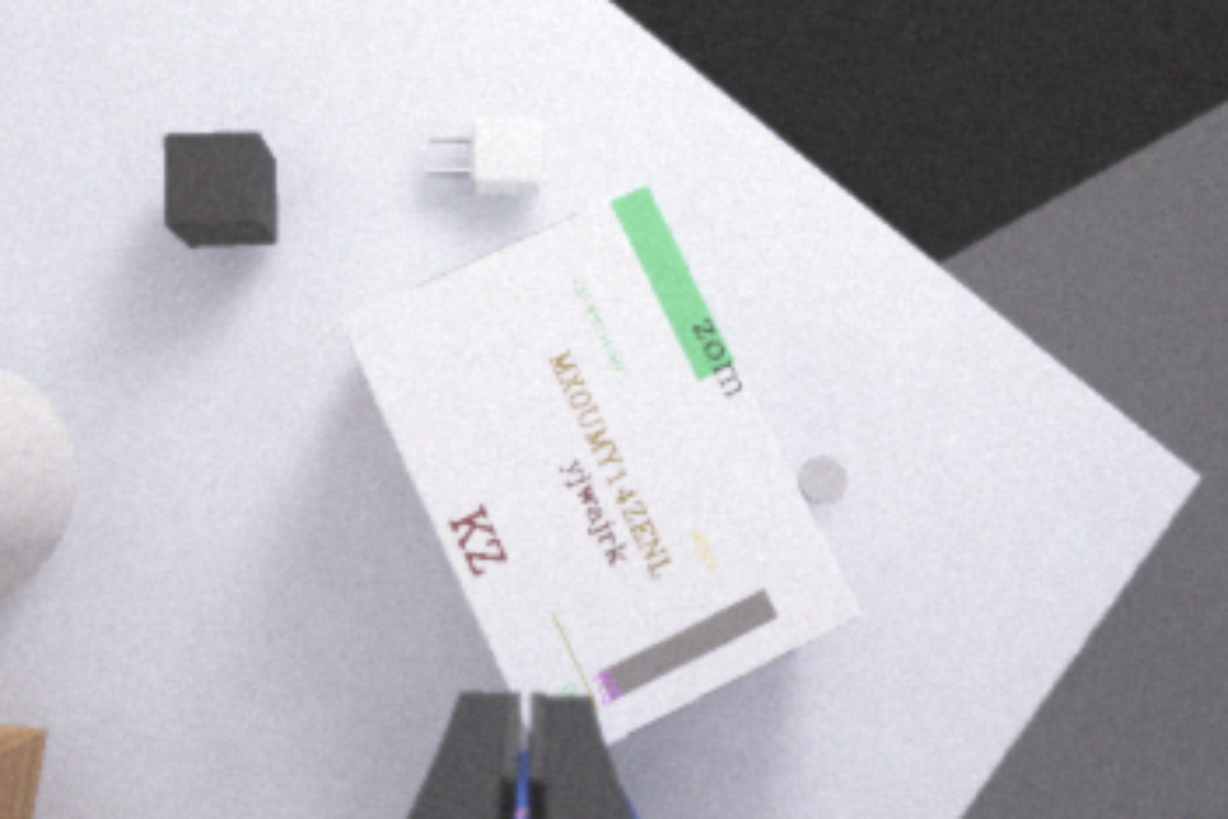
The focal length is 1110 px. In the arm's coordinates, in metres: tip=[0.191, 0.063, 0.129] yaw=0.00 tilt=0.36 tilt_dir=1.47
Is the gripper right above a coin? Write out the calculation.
Coin: at (823, 481)
Where the gripper would land: (503, 599)
Error right in the image ≈ 0.120 m
Error up in the image ≈ 0.042 m
Image right, in the arm's axes = (cos(yaw), sin(yaw)) = (cos(0.00), sin(0.00)) = (1.000, 0.000)
Image up, in the arm's axes = (-sin(yaw), cos(yaw)) = (0.000, 1.000)
Move = error right × image right + error up × image up = 0.120 × (1.000, 0.000) + 0.042 × (0.000, 1.000) = (0.120, 0.042) m
New position = tip + move = (0.191, 0.063) + (0.120, 0.042) = (0.311, 0.105) m
Distance to move = √(0.120² + 0.042²) = 0.127 m
Lined up (within 0.02 m)? 0.127 ≥ 0.02, so no
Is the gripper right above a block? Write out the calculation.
Block: at (222, 190)
Where the gripper would land: (503, 599)
Error right in the image ≈ -0.102 m
Error up in the image ≈ 0.134 m
Image right, in the arm's axes = (cos(yaw), sin(yaw)) = (cos(0.00), sin(0.00)) = (1.000, 0.000)
Image up, in the arm's axes = (-sin(yaw), cos(yaw)) = (0.000, 1.000)
Move = error right × image right + error up × image up = -0.102 × (1.000, 0.000) + 0.134 × (0.000, 1.000) = (-0.102, 0.134) m
New position = tip + move = (0.191, 0.063) + (-0.102, 0.134) = (0.089, 0.197) m
Distance to move = √((-0.102)² + 0.134²) = 0.168 m
Lined up (within 0.02 m)? 0.168 ≥ 0.02, so no
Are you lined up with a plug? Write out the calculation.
Plug: at (498, 155)
Where the gripper would land: (503, 599)
Error right in the image ≈ -0.007 m
Error up in the image ≈ 0.157 m
Image right, in the arm's axes = (cos(yaw), sin(yaw)) = (cos(0.00), sin(0.00)) = (1.000, 0.000)
Image up, in the arm's axes = (-sin(yaw), cos(yaw)) = (0.000, 1.000)
Move = error right × image right + error up × image up = -0.007 × (1.000, 0.000) + 0.157 × (0.000, 1.000) = (-0.007, 0.157) m
New position = tip + move = (0.191, 0.063) + (-0.007, 0.157) = (0.184, 0.220) m
Distance to move = √((-0.007)² + 0.157²) = 0.157 m
Lined up (within 0.02 m)? 0.157 ≥ 0.02, so no
